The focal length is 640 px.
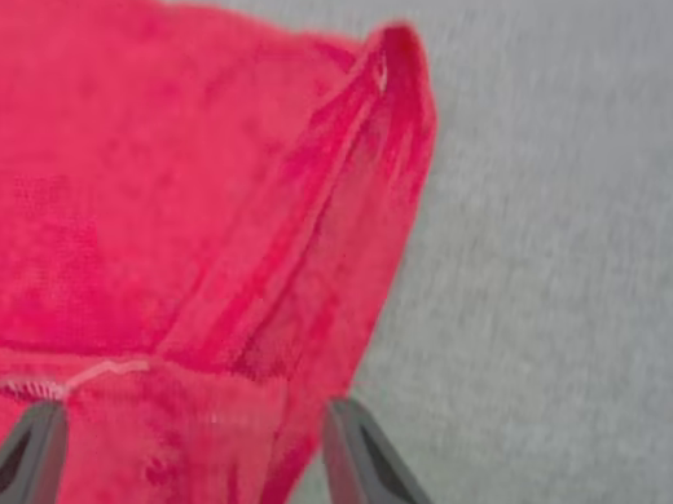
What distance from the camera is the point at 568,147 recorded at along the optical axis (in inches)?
9.09

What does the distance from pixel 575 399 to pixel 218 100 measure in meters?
0.14

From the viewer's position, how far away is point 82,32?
0.21 metres

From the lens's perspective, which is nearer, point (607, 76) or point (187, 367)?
point (187, 367)

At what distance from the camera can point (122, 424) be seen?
15.7 cm

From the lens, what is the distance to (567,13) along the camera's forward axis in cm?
26.2

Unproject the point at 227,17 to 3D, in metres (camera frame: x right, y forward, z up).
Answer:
(-0.037, 0.218, 0.079)

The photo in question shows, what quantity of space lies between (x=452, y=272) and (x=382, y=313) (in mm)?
25

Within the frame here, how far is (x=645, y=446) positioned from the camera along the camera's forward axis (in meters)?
0.19

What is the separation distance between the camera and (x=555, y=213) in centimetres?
21.8

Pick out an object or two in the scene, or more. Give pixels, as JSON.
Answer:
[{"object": "loose pale thread", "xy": [102, 370]}]

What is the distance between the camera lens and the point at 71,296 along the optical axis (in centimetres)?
17.4

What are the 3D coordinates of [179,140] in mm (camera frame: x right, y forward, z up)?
(-49, 200, 36)

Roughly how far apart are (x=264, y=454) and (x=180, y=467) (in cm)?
2.2

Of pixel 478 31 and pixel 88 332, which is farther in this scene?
pixel 478 31

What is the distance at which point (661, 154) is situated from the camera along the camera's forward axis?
0.778 ft

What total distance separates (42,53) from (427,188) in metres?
0.14
